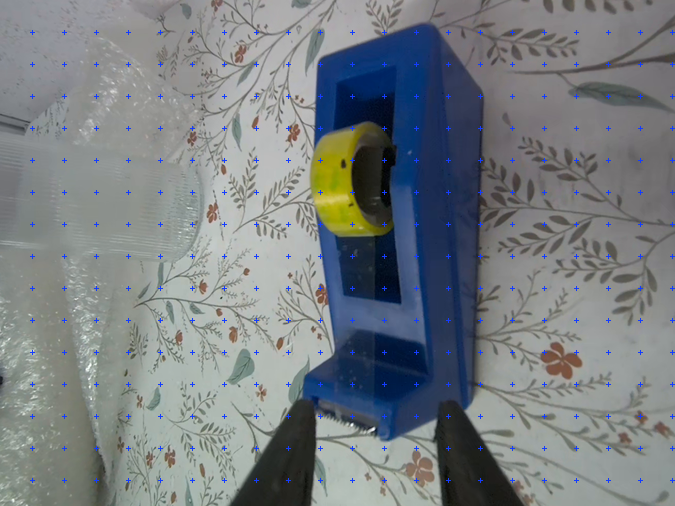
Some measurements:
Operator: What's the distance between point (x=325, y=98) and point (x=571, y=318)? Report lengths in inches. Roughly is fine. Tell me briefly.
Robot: roughly 5in
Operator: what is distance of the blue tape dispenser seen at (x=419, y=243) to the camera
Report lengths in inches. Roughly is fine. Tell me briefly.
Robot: Maybe 5in.
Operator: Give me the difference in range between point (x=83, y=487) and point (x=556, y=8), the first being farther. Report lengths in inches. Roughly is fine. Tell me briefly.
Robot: About 9in.
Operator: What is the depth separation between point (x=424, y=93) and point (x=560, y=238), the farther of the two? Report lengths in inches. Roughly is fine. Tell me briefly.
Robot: Roughly 1in.
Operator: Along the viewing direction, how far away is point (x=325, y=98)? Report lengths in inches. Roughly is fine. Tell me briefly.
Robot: Somewhere near 6in.
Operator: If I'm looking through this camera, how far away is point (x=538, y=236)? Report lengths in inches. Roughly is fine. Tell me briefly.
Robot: Somewhere near 6in.
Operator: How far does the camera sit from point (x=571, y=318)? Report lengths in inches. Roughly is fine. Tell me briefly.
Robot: The camera is 6in from point (x=571, y=318).
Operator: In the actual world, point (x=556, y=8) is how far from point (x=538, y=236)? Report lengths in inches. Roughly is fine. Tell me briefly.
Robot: Straight line: 4in.
